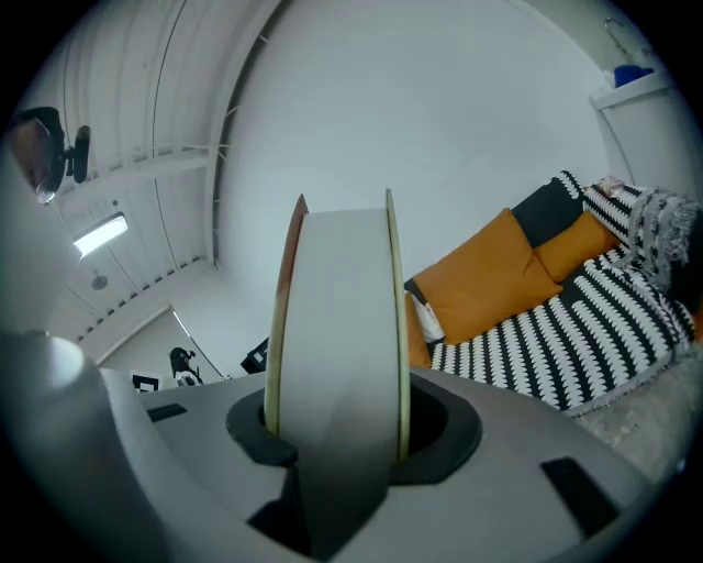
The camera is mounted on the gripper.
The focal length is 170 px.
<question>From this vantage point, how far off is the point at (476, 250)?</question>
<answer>58 centimeters.</answer>
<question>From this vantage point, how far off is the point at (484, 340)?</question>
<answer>52 centimeters.</answer>
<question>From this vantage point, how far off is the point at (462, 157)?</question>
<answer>55 centimeters.</answer>
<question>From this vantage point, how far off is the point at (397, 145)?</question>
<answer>66 centimeters.</answer>
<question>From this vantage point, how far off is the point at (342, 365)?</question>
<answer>7 centimeters.</answer>
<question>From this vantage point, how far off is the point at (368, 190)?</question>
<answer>84 centimeters.</answer>
